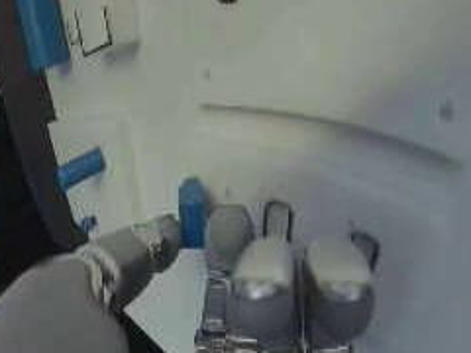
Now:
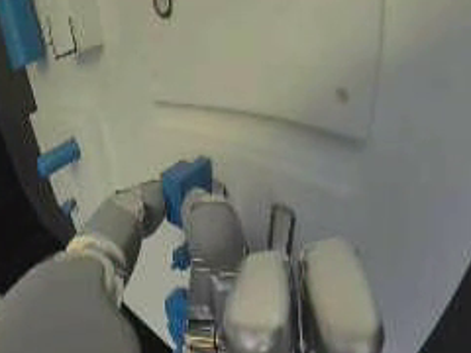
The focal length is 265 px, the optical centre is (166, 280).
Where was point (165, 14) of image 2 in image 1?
[228, 0]
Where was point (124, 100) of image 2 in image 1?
[162, 105]
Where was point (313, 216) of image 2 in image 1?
[399, 248]
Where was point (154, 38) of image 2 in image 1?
[210, 28]
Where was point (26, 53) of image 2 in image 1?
[47, 54]
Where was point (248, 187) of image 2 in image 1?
[319, 209]
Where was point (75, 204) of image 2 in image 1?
[95, 222]
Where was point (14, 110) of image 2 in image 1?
[30, 119]
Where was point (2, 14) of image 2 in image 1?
[24, 10]
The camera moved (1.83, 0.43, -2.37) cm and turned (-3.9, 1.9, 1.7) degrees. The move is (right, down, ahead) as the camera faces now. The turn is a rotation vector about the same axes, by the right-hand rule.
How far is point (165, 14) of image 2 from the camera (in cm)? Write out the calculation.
Same point in image 1: (228, 0)
Lens distortion: too large to triangulate
Depth by eye ≈ 9.7 cm
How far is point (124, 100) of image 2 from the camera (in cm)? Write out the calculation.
Same point in image 1: (162, 105)
Lens distortion: too large to triangulate
Depth by eye ≈ 15.7 cm
